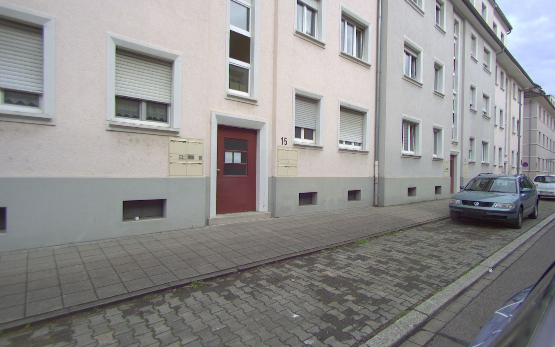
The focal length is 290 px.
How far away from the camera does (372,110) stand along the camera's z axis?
10.8 meters

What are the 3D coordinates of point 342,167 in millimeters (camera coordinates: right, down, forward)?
(2308, -75, 9670)

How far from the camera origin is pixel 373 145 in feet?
35.9

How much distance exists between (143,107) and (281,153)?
3.63 metres

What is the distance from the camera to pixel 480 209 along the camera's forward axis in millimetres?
7982

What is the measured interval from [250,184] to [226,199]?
0.79 metres

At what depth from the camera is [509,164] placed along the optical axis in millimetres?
25611

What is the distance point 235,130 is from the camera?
24.0 feet

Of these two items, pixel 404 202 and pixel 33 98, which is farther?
pixel 404 202

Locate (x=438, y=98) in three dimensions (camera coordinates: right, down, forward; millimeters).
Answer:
(7969, -3362, 13907)

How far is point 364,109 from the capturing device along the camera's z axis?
1049 centimetres

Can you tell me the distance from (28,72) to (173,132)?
2420 millimetres

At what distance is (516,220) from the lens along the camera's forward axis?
7727mm

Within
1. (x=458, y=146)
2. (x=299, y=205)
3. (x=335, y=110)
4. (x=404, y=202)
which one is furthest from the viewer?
(x=458, y=146)

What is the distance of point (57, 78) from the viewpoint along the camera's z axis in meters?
4.71

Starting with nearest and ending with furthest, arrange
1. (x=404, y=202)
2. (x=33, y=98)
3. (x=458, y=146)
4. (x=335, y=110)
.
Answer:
(x=33, y=98) → (x=335, y=110) → (x=404, y=202) → (x=458, y=146)

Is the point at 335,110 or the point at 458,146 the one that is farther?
the point at 458,146

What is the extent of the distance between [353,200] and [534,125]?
3626cm

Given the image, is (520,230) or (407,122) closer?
(520,230)

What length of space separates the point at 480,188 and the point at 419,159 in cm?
292

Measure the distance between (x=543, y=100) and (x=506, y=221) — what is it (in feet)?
124

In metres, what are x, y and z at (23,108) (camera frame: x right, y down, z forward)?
(-4.02, -0.96, 4.62)

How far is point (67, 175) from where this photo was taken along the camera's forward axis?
15.8 feet
